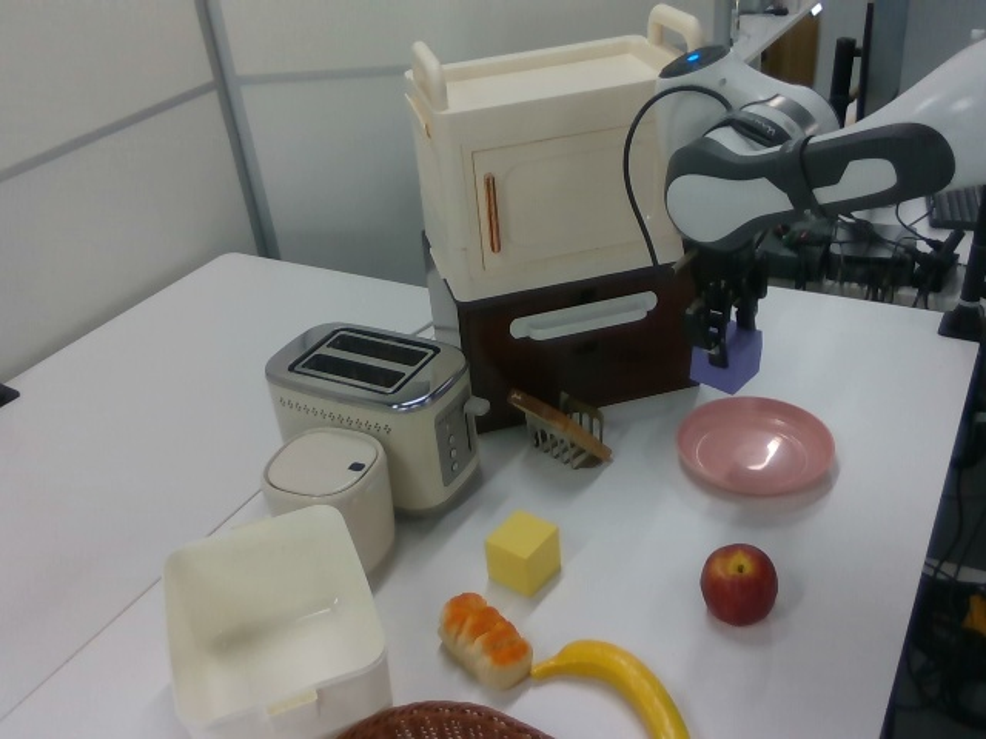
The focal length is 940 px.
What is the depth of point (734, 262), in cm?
99.1
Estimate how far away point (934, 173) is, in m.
0.678
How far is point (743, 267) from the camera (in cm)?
99.9
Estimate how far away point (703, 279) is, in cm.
101.4
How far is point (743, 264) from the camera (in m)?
0.997
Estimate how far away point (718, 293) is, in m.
1.026
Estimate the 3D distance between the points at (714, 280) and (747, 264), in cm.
3.9
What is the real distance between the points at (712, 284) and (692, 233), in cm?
18.3
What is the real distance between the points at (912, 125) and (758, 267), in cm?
39.7
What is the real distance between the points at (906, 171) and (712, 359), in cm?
42.1
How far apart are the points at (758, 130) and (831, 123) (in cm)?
7.8
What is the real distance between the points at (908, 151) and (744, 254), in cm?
31.7
